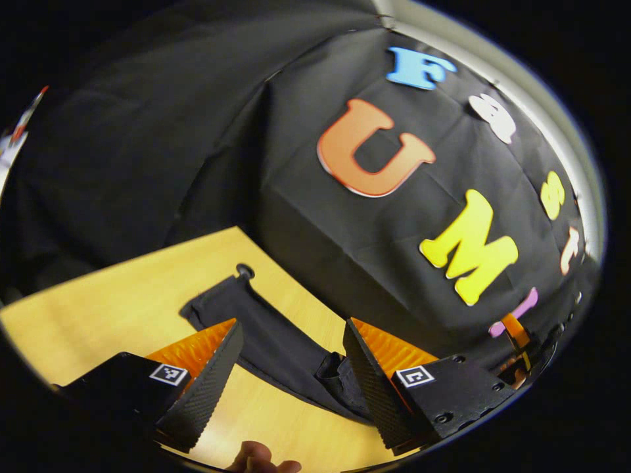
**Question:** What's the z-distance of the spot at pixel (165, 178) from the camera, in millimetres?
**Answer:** Depth: 421 mm.

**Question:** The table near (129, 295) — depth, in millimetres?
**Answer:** About 212 mm.

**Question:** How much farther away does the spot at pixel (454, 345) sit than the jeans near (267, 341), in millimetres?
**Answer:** The spot at pixel (454, 345) sits 232 mm further back.

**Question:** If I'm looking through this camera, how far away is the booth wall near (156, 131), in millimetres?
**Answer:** About 326 mm from the camera.

